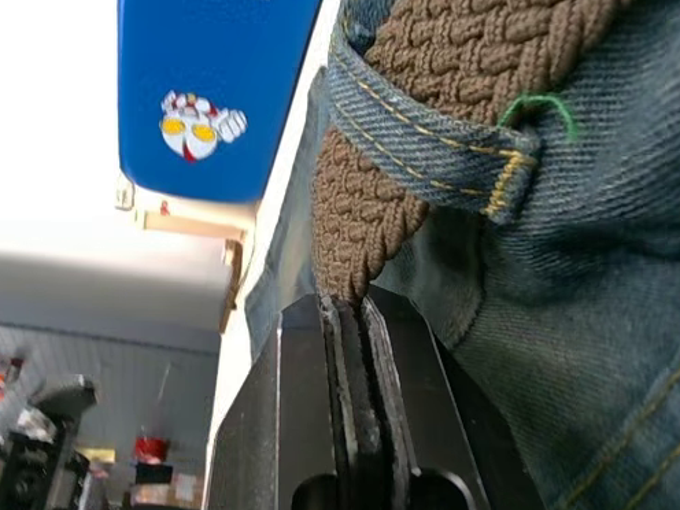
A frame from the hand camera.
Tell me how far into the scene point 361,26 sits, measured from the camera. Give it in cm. Point 361,26 sits about 10.4 centimeters away.
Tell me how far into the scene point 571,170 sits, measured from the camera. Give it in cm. Point 571,170 sits about 6.9 centimeters away.
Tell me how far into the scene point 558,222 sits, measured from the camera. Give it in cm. Point 558,222 sits about 7.0 centimeters away.
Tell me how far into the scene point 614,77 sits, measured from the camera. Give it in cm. Point 614,77 sits about 6.5 centimeters away.
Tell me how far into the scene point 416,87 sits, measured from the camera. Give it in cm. Point 416,87 sits about 8.1 centimeters away.
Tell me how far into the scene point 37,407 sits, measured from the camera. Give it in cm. Point 37,407 sits about 29.3 centimeters away.
